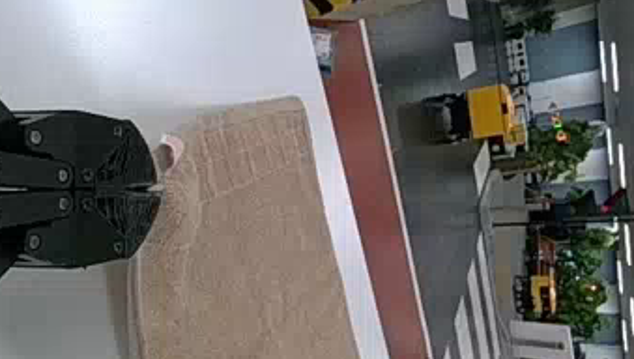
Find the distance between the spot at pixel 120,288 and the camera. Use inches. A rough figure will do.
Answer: 11 in, roughly.
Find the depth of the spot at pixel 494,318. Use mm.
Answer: That's 6404 mm.
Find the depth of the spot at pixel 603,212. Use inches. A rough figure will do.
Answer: Close to 224 in.
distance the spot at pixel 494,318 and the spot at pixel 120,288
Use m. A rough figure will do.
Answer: Close to 7.09 m.
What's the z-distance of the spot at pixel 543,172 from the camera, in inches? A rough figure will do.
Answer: Maybe 315 in.
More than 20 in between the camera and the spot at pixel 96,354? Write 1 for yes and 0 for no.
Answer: 0
